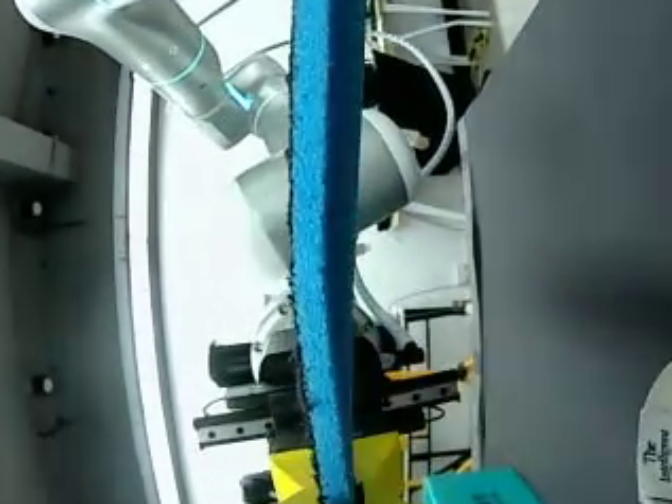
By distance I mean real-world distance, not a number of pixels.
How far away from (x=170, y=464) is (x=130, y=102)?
283.8 cm

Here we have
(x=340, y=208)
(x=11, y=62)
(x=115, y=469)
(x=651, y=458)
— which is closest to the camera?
(x=340, y=208)

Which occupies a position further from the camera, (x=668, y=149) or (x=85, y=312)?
(x=85, y=312)

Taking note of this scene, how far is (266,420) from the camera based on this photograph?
0.697ft

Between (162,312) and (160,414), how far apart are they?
31.10 inches

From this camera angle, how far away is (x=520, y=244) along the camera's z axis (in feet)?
2.156

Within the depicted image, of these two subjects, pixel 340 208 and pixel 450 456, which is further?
pixel 450 456

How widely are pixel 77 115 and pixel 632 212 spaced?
373.0cm

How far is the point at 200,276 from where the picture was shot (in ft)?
10.798

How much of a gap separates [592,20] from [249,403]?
1.576ft

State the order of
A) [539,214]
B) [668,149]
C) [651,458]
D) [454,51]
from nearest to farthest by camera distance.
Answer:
[651,458], [668,149], [539,214], [454,51]

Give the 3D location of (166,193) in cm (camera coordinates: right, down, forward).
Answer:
(-133.0, -48.7, 335.0)

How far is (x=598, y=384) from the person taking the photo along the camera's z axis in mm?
409

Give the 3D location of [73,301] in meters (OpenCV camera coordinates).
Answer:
(-1.995, 0.317, 2.971)

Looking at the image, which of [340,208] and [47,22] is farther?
[47,22]

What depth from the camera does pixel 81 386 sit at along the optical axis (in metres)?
2.924

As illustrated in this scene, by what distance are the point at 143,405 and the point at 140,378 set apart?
207 millimetres

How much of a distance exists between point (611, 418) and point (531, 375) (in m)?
0.238

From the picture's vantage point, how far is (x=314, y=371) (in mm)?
72

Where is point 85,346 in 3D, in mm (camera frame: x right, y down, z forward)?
(-1899, 655, 2960)

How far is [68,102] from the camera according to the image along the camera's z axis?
9.973 feet

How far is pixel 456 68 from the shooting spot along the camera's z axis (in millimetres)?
3331

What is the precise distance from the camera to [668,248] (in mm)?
298
